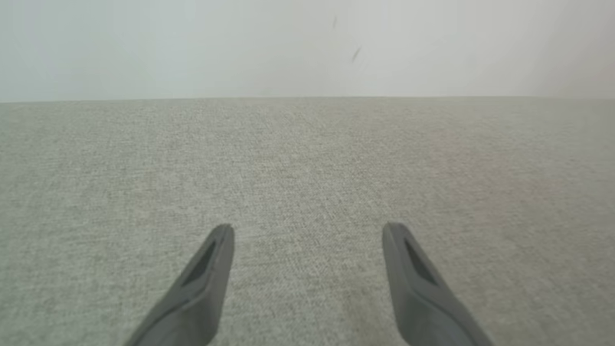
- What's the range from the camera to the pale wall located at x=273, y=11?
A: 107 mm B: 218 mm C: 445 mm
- C: 445 mm
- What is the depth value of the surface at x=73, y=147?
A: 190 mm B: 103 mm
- A: 190 mm
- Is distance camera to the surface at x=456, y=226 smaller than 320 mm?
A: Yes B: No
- A: Yes
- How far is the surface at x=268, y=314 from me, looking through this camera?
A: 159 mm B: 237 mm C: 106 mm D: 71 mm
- C: 106 mm
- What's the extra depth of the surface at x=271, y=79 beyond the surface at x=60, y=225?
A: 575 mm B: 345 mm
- B: 345 mm
